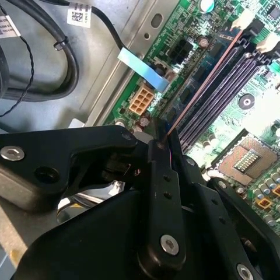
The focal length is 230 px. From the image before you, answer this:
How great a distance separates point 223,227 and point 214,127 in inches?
4.45

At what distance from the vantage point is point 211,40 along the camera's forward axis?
14.5 cm

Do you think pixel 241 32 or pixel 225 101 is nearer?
pixel 241 32

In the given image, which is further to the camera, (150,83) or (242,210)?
(150,83)

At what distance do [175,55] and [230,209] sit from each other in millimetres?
95

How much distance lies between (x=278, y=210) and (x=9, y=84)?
26.3 cm

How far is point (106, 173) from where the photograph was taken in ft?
0.353

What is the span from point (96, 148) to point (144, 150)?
0.102 ft

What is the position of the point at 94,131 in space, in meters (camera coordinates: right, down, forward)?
(-0.020, -0.004, 0.102)

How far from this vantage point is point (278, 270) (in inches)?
2.83

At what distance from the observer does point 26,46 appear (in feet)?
0.550

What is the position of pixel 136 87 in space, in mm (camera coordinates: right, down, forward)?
(-2, -38, 164)

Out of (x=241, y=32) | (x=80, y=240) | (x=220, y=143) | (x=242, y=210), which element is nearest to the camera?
(x=80, y=240)

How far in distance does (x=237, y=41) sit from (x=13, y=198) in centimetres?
14.0

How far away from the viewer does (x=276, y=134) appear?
0.178 meters

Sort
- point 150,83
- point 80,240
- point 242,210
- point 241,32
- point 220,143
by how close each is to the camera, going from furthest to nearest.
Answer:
point 220,143 > point 150,83 > point 241,32 > point 242,210 > point 80,240

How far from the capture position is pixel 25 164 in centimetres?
6.9

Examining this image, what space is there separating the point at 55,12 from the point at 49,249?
152mm

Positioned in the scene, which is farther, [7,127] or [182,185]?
[7,127]

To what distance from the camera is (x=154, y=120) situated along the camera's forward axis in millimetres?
159

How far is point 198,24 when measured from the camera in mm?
142

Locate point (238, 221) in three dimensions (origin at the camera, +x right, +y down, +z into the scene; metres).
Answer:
(0.042, 0.034, 0.094)

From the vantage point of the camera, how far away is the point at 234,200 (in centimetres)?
10.3
